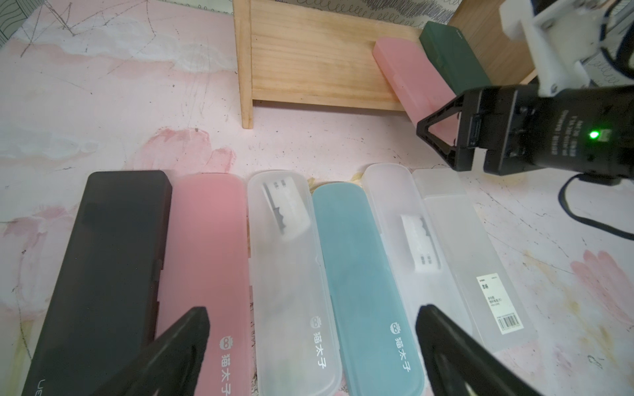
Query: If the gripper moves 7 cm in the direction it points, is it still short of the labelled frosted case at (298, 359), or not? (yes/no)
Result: No
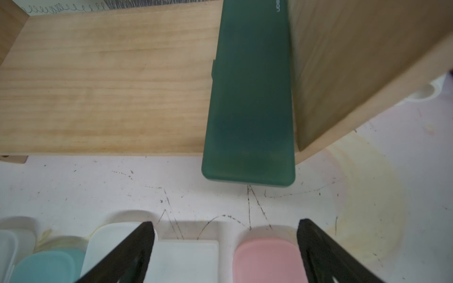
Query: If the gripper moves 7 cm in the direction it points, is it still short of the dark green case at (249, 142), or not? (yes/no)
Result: No
